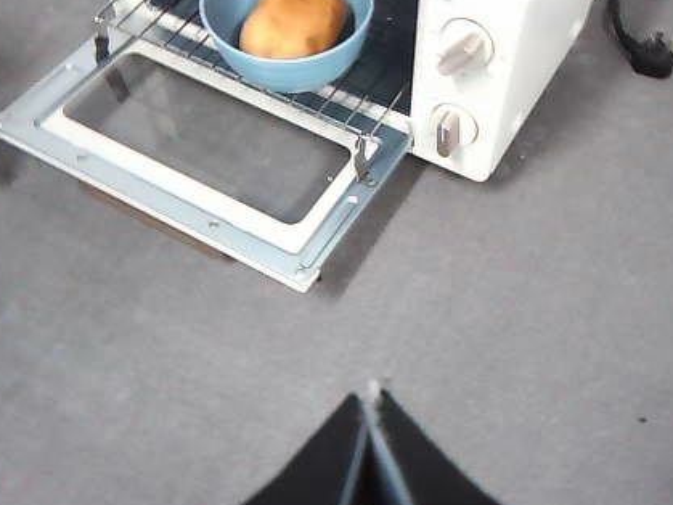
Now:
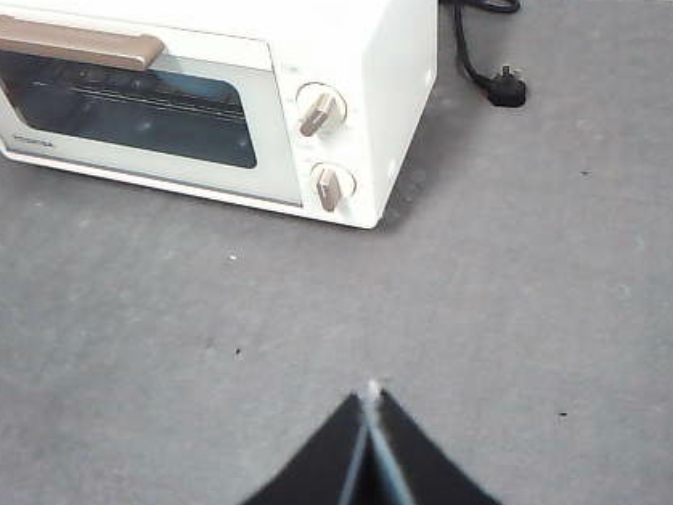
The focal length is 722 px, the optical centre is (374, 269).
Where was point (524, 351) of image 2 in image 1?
[614, 345]
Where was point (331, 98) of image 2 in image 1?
[480, 40]
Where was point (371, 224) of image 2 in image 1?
[482, 178]
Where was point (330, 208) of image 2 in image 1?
[444, 153]
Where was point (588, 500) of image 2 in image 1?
out of view
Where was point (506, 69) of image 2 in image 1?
[659, 36]
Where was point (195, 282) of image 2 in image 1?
[287, 196]
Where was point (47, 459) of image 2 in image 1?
[116, 344]
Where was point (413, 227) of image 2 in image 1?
[522, 188]
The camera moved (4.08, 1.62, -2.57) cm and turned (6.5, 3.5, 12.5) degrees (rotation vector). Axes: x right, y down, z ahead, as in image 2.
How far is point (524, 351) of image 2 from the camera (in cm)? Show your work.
In image 1: (614, 345)
Lens distortion: small
Corrected for the turn = (614, 345) rotated by (-6.5, -3.5, -12.5) degrees = (589, 377)
Parallax in x = 589 - 524 = 65 px
Pixels from centre = 589 - 374 = 215 px
Depth = (focal length * move right - pixels from centre * move ahead) / parallax = (722 * 4.08 - 215 * (-2.57)) / 65 = (2945.76 - (-552.55)) / 65 = 3498.31 / 65 = 53.8 cm
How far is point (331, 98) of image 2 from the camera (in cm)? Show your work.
In image 1: (480, 40)
Lens distortion: small
Corrected for the turn = (480, 40) rotated by (-6.5, -3.5, -12.5) degrees = (392, 116)
Parallax in x = 392 - 331 = 61 px
Pixels from centre = 392 - 374 = 18 px
Depth = (focal length * move right - pixels from centre * move ahead) / parallax = (722 * 4.08 - 18 * (-2.57)) / 61 = (2945.76 - (-46.26)) / 61 = 2992.02 / 61 = 49.0 cm
